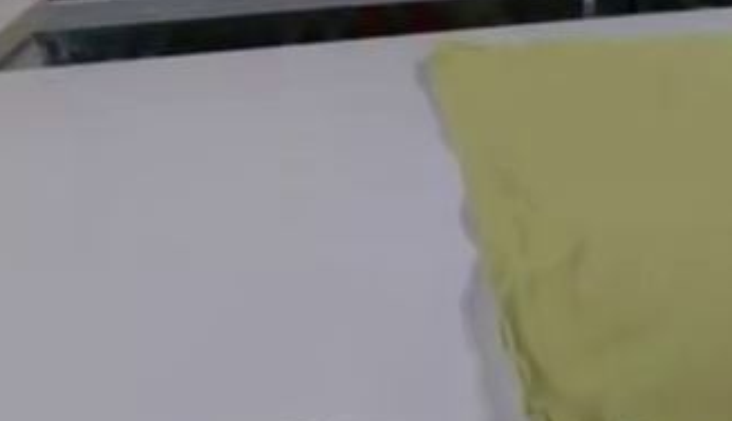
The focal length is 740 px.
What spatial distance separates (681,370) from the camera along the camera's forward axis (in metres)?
0.252

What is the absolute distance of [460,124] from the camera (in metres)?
0.443

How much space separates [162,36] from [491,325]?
1114mm

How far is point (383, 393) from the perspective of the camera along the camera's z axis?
263 millimetres

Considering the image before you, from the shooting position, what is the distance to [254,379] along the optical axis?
0.276m

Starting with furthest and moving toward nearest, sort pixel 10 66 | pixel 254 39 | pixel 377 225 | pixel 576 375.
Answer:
pixel 254 39
pixel 10 66
pixel 377 225
pixel 576 375

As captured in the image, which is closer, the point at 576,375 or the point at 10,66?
the point at 576,375

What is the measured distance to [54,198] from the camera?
41.3 centimetres

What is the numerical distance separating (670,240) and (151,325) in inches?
9.00

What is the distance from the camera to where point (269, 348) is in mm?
290

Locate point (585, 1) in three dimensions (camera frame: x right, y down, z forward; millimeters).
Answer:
(301, -284, 1008)

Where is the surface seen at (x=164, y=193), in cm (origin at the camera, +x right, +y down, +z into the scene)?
(-10.7, -0.8, 40.8)

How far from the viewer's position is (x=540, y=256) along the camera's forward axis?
0.322 metres

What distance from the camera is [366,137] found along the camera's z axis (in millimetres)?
447

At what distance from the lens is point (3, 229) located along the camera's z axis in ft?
1.278

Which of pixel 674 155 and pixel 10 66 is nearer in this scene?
pixel 674 155

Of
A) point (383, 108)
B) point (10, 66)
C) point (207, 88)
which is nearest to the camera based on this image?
point (383, 108)

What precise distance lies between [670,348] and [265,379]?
0.151 metres

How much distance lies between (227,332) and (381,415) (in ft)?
0.264

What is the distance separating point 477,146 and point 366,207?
0.265 ft

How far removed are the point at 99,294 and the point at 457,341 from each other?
16.1cm

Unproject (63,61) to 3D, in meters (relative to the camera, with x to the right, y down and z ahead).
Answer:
(-0.503, -0.246, 1.297)

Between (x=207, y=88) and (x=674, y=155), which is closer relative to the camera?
(x=674, y=155)
